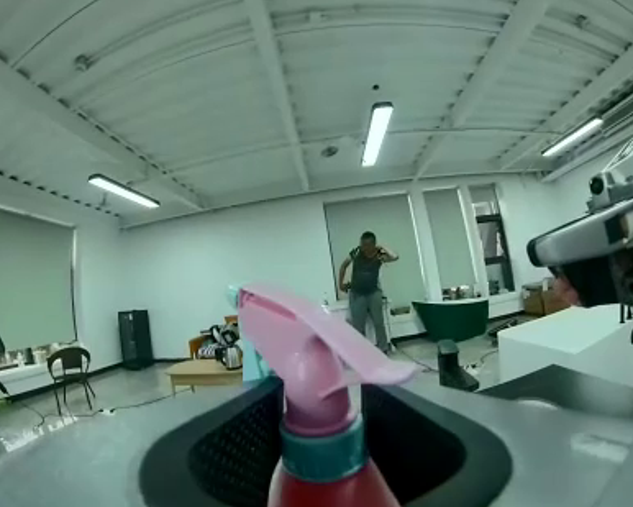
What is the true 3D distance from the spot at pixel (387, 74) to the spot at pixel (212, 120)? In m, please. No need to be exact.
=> 1.78 metres.
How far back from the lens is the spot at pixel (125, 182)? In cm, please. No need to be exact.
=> 307 centimetres.
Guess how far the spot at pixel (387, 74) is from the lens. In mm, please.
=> 1977 millimetres.
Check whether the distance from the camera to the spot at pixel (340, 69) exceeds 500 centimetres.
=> Nope.
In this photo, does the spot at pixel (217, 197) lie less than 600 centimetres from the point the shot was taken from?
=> Yep.
